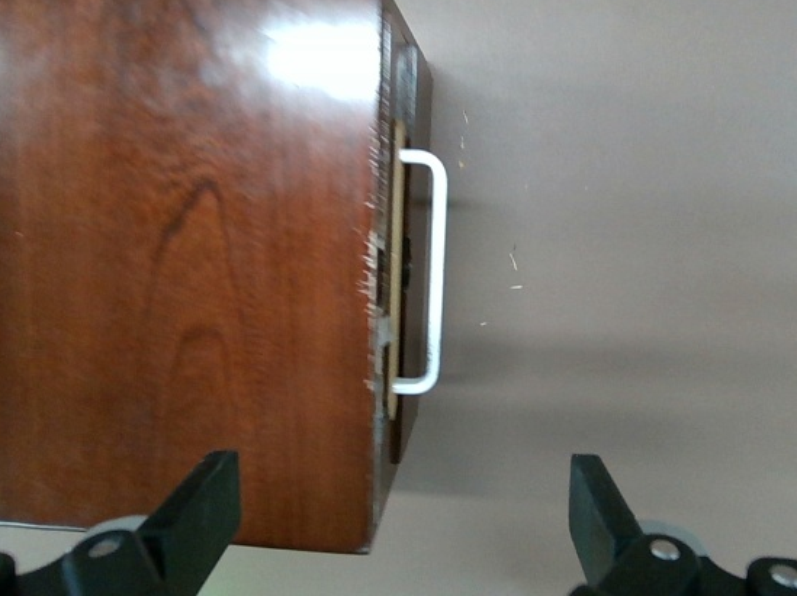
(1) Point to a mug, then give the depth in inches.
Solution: I can't answer that: there isn't a mug in the photo.
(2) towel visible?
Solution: no
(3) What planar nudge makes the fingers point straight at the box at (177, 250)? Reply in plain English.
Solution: 6 inches left and 2 inches up to line up with the box at (177, 250).
